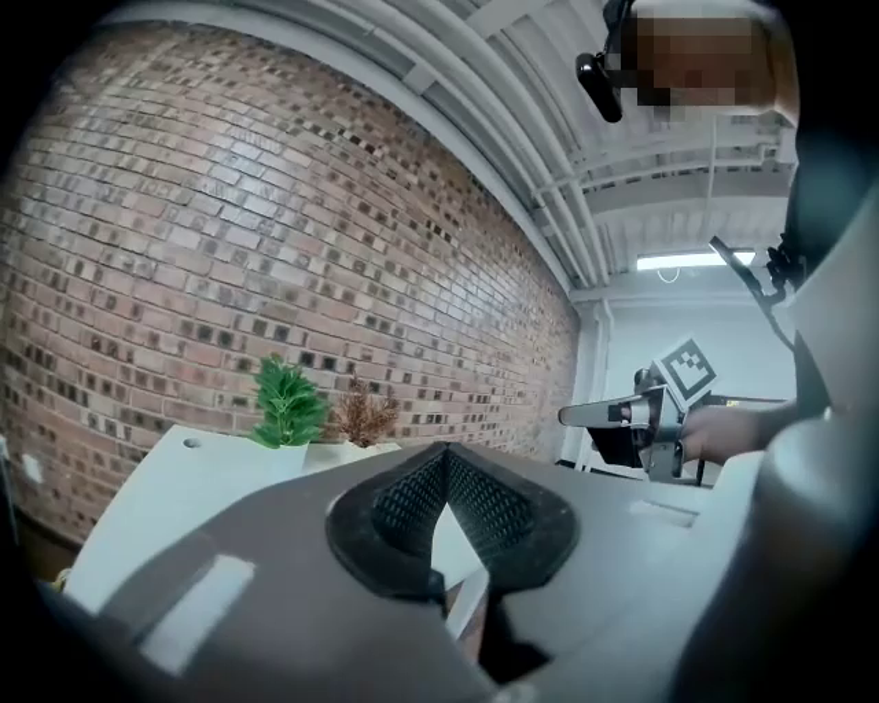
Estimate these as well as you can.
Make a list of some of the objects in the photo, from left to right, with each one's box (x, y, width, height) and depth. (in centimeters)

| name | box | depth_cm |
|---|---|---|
| green potted plant | [250, 356, 77, 115] | 42.3 |
| brown dried plant | [334, 376, 64, 72] | 53.2 |

